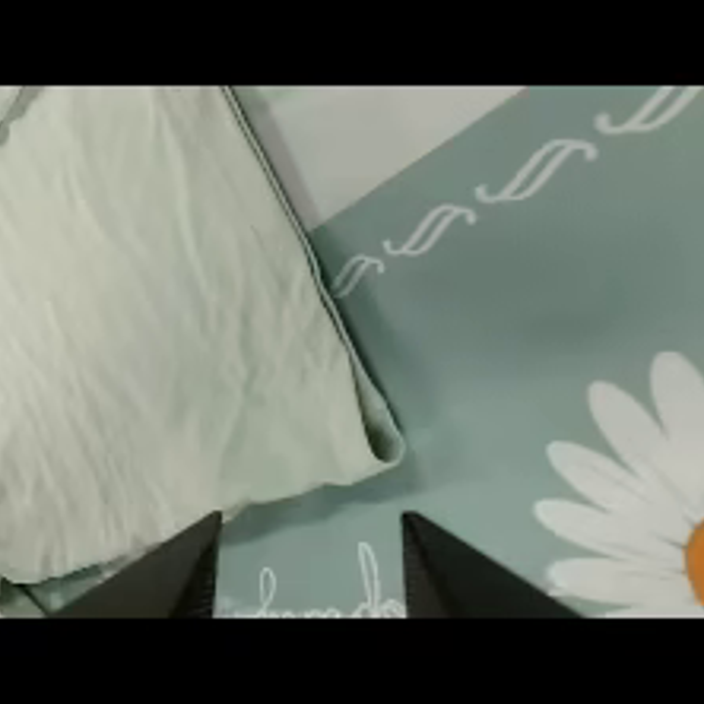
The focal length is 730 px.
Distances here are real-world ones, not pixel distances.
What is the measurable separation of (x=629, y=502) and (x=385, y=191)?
11.6 cm

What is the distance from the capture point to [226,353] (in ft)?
0.969

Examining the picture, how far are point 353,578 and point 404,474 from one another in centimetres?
6.2

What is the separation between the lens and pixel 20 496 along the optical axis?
1.482ft

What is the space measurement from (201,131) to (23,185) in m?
0.133

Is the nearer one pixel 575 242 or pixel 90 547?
pixel 575 242

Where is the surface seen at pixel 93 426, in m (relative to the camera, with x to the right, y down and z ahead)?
(-0.137, 0.039, 0.376)

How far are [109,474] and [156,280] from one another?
0.127m

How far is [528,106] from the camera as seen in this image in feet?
0.638

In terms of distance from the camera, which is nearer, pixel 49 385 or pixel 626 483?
pixel 626 483

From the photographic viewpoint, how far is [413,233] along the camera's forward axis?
226 millimetres

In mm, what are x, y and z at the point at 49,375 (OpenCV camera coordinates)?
(-165, 13, 387)

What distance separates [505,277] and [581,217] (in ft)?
0.089

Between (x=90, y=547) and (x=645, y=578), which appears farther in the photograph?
(x=90, y=547)

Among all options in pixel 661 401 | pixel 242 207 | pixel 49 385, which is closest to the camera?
pixel 661 401

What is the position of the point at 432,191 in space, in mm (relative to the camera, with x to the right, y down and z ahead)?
(24, -47, 218)

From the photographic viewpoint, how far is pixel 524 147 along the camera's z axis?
0.650ft

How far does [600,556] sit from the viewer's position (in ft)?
0.720

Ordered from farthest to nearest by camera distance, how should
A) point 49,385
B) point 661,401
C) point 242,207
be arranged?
1. point 49,385
2. point 242,207
3. point 661,401

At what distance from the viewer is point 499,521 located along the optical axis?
0.238 m

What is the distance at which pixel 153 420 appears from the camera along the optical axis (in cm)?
34.0

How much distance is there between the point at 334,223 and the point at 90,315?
162mm

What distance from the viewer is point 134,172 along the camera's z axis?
297mm
